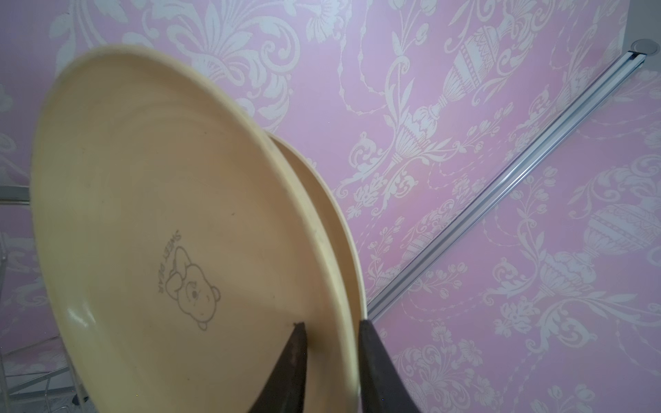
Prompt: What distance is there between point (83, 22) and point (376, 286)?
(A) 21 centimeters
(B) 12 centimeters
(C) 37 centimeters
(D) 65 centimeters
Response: D

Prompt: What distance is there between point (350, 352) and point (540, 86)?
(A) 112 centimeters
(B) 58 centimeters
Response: B

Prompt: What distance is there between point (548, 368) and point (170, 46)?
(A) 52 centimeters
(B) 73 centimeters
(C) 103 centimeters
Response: B

